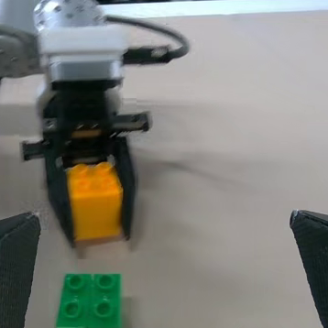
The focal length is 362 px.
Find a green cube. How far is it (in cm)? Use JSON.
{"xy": [88, 316], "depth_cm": 16.9}
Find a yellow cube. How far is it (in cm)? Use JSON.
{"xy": [92, 201], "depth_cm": 22.7}
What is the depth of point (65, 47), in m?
0.209
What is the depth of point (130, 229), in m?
0.242
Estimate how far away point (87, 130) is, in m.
0.243
